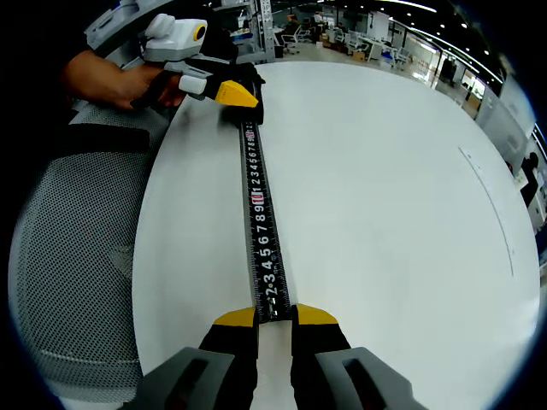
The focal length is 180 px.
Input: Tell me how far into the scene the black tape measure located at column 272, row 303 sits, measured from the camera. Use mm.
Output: It's about 105 mm away.
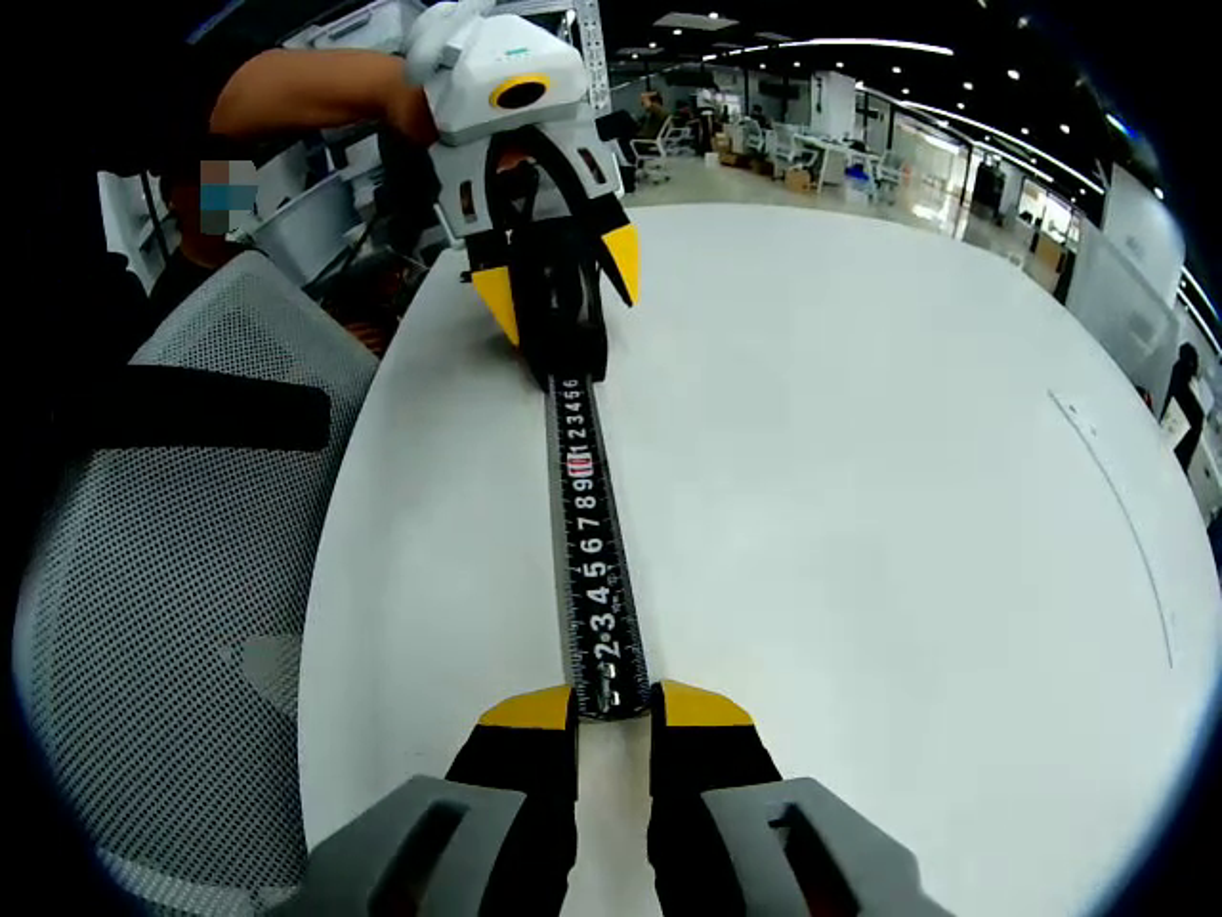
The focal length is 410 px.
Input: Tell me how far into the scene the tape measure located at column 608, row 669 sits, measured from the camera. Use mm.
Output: It's about 117 mm away.
